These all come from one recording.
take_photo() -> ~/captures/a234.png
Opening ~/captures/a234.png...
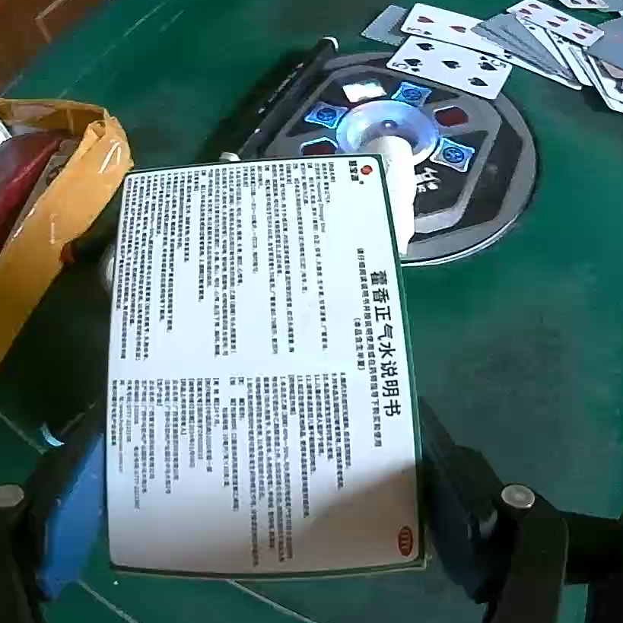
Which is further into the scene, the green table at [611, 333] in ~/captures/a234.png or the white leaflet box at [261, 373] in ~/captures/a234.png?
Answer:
green table
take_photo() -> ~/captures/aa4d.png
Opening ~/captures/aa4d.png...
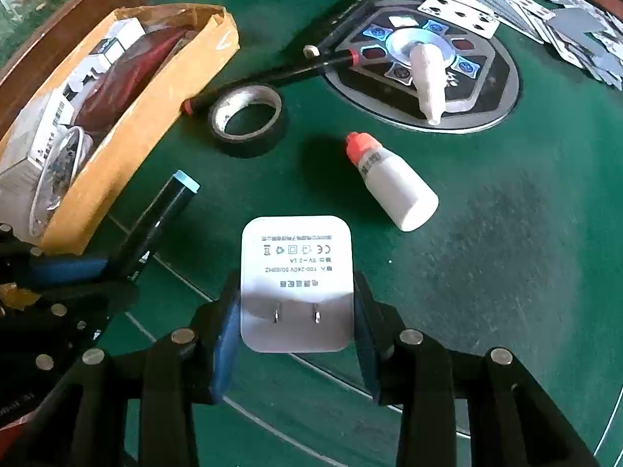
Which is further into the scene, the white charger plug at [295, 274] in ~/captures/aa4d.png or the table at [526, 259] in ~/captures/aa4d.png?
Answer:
table
